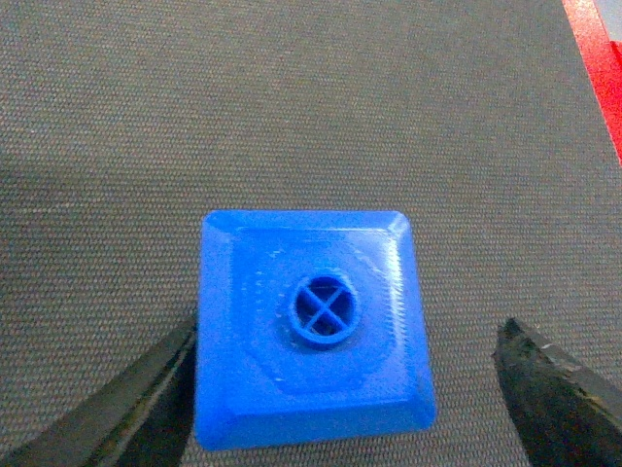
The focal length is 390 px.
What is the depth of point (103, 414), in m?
0.064
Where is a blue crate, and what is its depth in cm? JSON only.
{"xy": [314, 347], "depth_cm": 7.1}
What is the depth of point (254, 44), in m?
0.168
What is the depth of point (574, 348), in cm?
13.9
